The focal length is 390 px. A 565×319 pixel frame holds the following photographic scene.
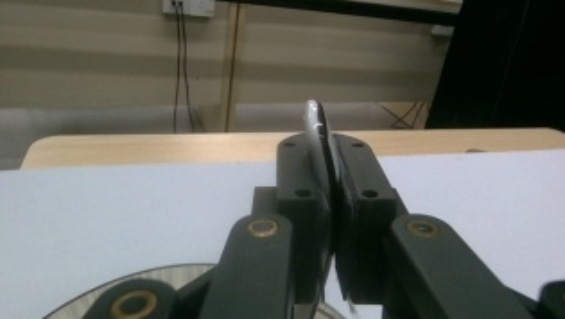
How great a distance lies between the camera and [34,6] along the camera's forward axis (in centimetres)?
109.7

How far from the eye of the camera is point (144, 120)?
141.1 cm

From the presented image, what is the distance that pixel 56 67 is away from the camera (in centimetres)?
119.3

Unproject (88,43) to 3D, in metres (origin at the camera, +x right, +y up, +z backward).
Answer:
(-0.602, 0.360, -1.192)

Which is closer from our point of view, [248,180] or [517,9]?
[248,180]

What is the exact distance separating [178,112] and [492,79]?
1.124 meters

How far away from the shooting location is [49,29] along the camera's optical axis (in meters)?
1.136

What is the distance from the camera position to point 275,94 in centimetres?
155.6

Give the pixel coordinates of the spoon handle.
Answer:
(316, 131)

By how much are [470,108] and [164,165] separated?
1.330 metres

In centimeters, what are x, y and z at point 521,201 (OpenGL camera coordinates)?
(24.5, -4.3, -39.9)

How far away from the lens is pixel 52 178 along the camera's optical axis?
0.319 metres

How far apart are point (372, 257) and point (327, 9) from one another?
108.5 cm

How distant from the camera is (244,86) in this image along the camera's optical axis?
1.503 m

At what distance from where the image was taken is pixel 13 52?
1.134 metres

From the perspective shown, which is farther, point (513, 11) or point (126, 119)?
point (126, 119)

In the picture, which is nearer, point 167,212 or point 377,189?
point 377,189

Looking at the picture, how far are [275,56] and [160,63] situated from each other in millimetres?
427
